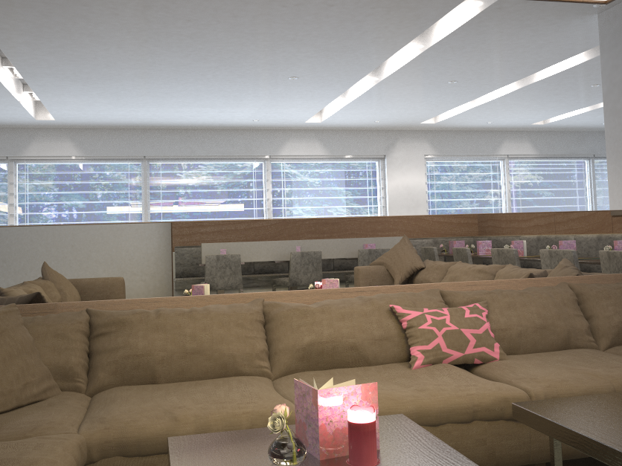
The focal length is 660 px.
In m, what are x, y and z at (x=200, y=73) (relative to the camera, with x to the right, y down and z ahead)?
(-1.05, -1.51, 6.14)

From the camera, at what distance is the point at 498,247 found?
3196mm

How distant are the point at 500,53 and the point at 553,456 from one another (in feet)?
15.1

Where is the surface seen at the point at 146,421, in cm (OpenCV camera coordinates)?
(-50, 57, 202)

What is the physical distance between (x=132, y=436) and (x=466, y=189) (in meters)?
9.06

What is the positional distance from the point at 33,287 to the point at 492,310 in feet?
6.30

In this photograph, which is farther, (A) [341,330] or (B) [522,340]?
(B) [522,340]

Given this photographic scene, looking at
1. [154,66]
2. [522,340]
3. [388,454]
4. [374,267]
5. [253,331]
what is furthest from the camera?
[154,66]

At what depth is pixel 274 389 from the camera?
2.45 m

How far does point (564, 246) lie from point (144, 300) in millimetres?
2032

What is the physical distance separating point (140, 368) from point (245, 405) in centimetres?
53

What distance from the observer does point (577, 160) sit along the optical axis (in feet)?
35.7

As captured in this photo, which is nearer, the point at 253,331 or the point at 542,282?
the point at 253,331

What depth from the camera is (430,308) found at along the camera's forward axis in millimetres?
2726

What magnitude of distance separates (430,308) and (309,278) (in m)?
0.56

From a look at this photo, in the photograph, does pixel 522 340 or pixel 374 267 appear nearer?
pixel 522 340

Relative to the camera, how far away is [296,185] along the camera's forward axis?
976cm

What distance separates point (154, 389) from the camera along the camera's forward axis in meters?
2.37

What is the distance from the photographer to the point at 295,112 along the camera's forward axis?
27.2 feet

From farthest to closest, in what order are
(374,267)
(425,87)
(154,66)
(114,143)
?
1. (114,143)
2. (425,87)
3. (154,66)
4. (374,267)

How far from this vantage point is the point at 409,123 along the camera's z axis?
943 centimetres

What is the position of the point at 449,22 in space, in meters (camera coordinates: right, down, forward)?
(1.10, -1.67, 5.15)

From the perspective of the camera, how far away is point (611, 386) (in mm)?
2363
